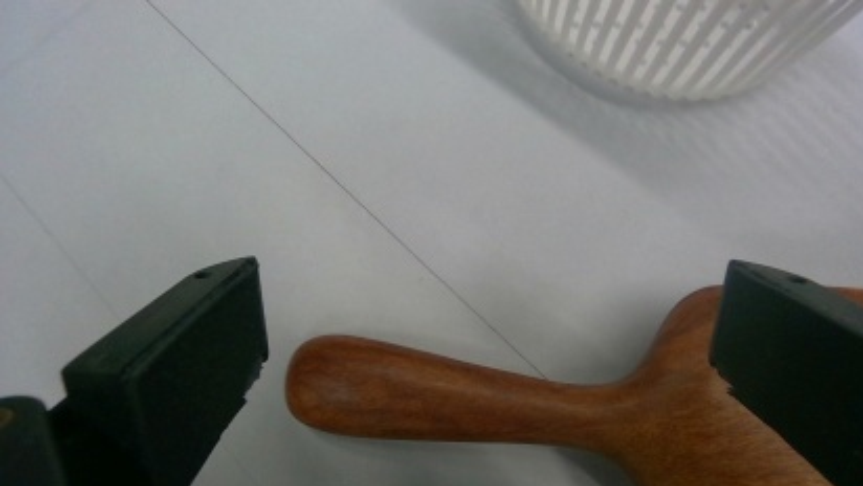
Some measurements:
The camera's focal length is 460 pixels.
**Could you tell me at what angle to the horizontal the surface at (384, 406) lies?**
About 11°

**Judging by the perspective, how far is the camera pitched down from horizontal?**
About 75°

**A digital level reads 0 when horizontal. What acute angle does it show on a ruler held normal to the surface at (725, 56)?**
About 1°

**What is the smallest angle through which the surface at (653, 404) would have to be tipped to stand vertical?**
About 60°

